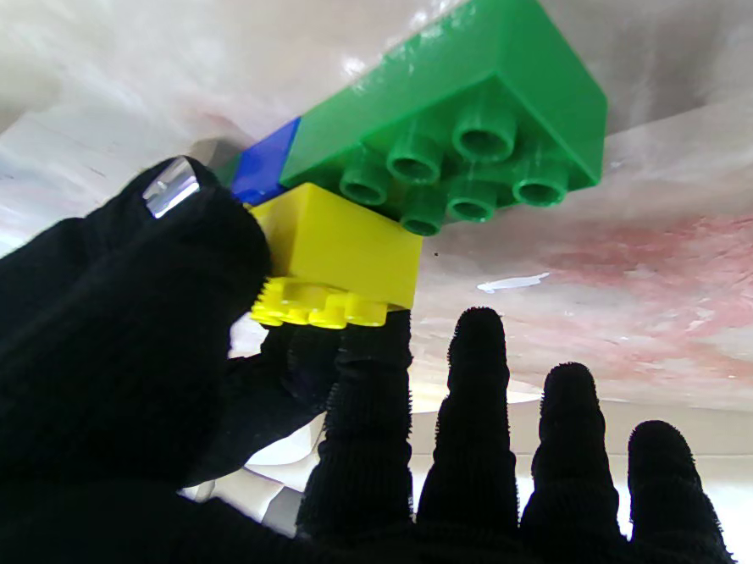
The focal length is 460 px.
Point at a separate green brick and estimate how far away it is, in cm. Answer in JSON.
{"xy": [461, 135], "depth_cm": 7.4}
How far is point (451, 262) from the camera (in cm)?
18.7
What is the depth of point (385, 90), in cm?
8.5
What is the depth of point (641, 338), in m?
0.246
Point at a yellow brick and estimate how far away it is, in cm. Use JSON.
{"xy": [344, 251], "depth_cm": 9.9}
